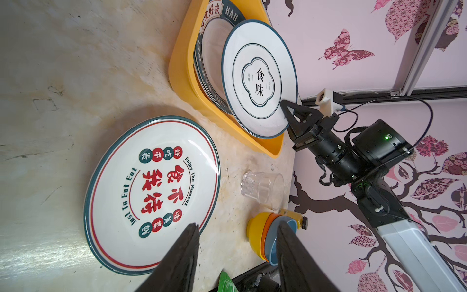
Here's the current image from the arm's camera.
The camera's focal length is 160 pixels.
[request] To look directly at the white plate located at 159,164, should a person facing the camera head-on turn left or right?
[reply] right
[request] If a hook dragged the white plate located at 159,164 horizontally until it lined up with the picture's centre, would it move right or left?
[reply] right
